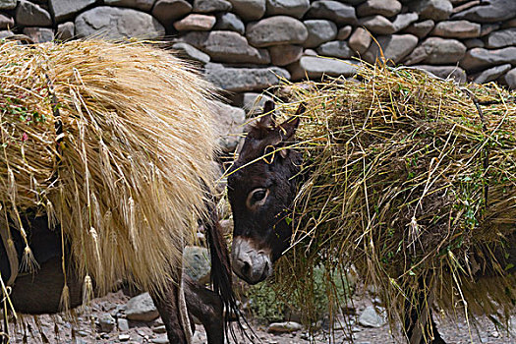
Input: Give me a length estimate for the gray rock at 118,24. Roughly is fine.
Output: 1 ft
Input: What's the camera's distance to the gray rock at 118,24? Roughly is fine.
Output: 10 ft
